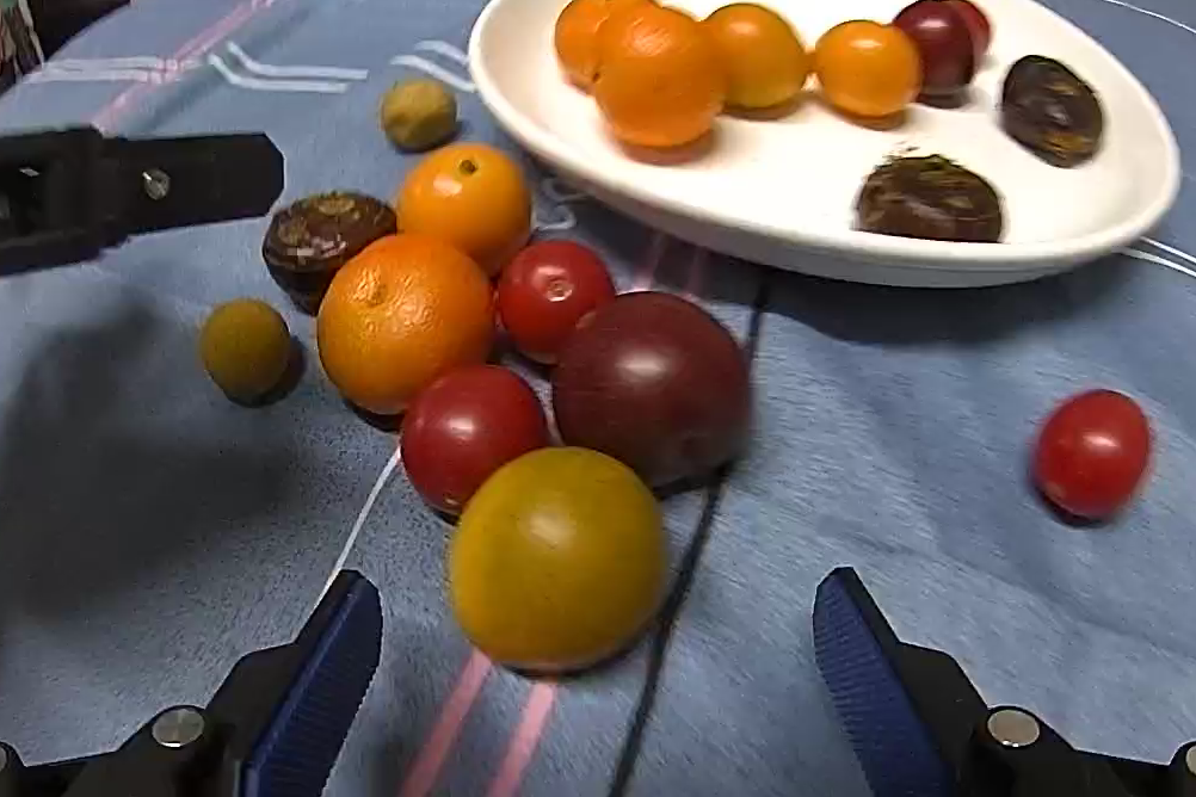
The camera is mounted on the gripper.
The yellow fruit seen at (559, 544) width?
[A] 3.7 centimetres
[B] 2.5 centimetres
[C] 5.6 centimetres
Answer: A
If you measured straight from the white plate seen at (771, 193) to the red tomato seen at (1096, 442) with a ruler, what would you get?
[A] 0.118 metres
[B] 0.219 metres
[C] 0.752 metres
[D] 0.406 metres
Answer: A
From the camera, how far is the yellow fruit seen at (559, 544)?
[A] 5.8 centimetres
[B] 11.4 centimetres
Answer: B
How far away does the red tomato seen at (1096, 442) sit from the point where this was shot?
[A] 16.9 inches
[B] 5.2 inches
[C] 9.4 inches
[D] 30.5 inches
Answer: B
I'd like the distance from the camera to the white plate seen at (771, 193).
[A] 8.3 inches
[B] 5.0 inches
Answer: A
